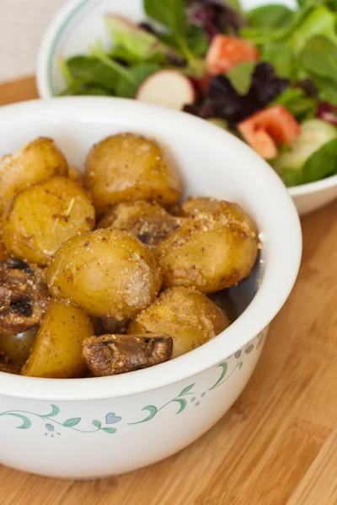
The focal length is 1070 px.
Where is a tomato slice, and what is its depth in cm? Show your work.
Location: (270, 130)
Edge pixels: (243, 137), (296, 122)
Size in pixels = sqrt((296 - 243)^2 + (137 - 122)^2) = 55 px
Actual size ≈ 3.1 cm
Distance from the camera = focal length * actual size / size in pixels = 1070 * 3.1 / 55 = 60.3 cm
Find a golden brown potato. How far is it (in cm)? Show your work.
Location: (105, 273)
Edge pixels: (50, 264), (161, 283)
Size in pixels = sqrt((161 - 50)^2 + (283 - 264)^2) = 113 px
Actual size ≈ 4.5 cm
Distance from the camera = focal length * actual size / size in pixels = 1070 * 4.5 / 113 = 42.6 cm
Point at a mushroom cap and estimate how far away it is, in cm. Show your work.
Location: (125, 353)
Edge pixels: (83, 357), (172, 348)
Size in pixels = sqrt((172 - 83)^2 + (357 - 348)^2) = 89 px
Actual size ≈ 3.3 cm
Distance from the camera = focal length * actual size / size in pixels = 1070 * 3.3 / 89 = 39.7 cm
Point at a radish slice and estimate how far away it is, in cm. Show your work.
Location: (167, 89)
Edge pixels: (139, 87), (195, 92)
Size in pixels = sqrt((195 - 139)^2 + (92 - 87)^2) = 56 px
Actual size ≈ 3.4 cm
Distance from the camera = focal length * actual size / size in pixels = 1070 * 3.4 / 56 = 65.0 cm
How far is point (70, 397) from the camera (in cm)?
38.4
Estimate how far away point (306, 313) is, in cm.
51.3
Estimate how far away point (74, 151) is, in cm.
50.8
